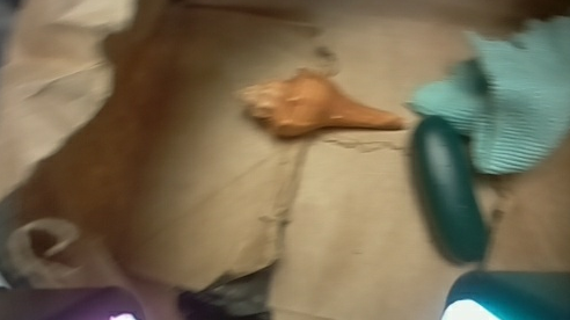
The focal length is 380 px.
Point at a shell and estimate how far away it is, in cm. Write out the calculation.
Location: (300, 104)
Opposite edges: (319, 73), (323, 126)
Span in pixels = √((323 - 319)² + (126 - 73)²) = 53 px
Physical span ≈ 2.6 cm
Distance = focal length · physical span / span in pixels = 380 · 2.6 / 53 = 18.6 cm
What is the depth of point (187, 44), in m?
0.22
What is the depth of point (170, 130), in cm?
21.1
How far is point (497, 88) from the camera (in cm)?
15.8
